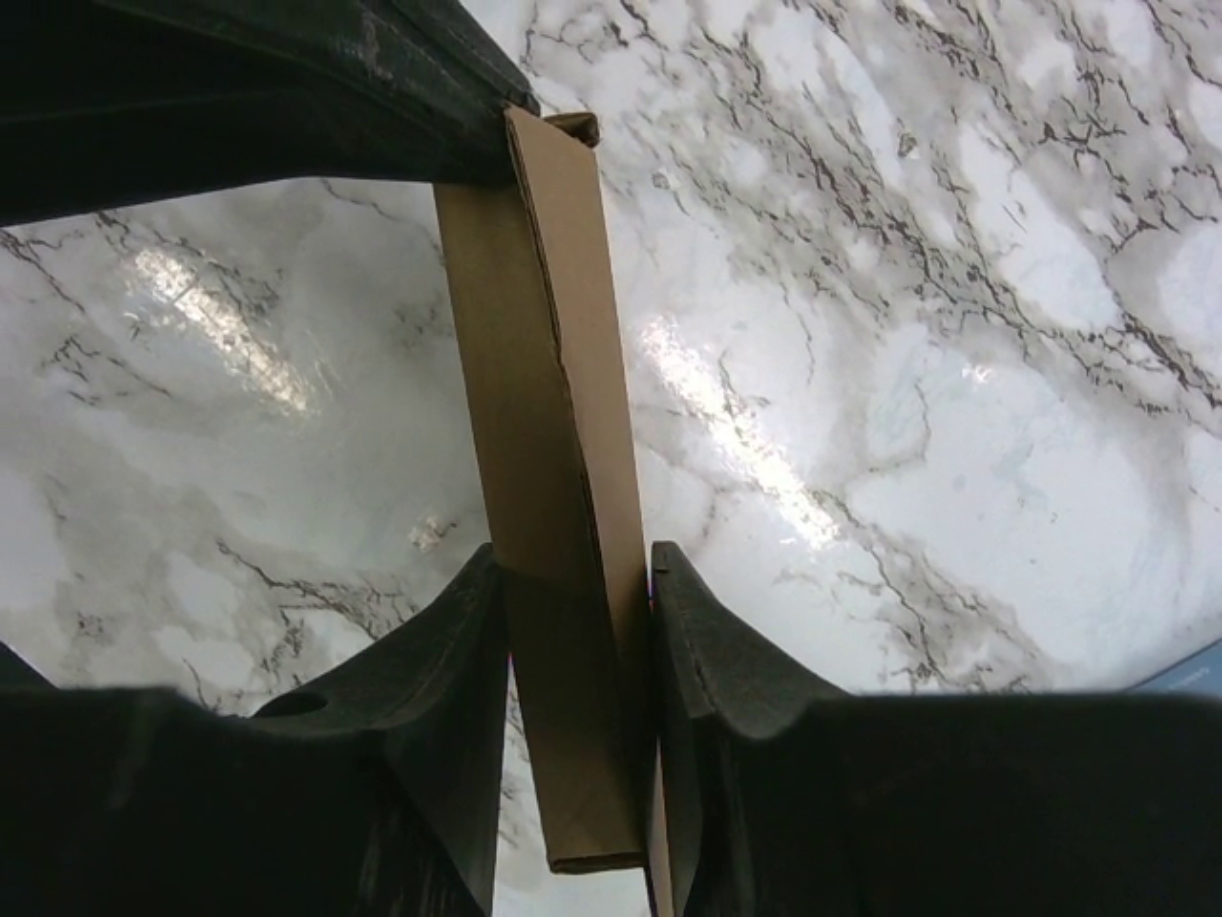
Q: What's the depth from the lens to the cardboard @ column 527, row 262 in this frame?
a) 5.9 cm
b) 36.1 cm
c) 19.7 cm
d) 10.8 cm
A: d) 10.8 cm
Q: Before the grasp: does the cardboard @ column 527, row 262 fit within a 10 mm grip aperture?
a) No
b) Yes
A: a) No
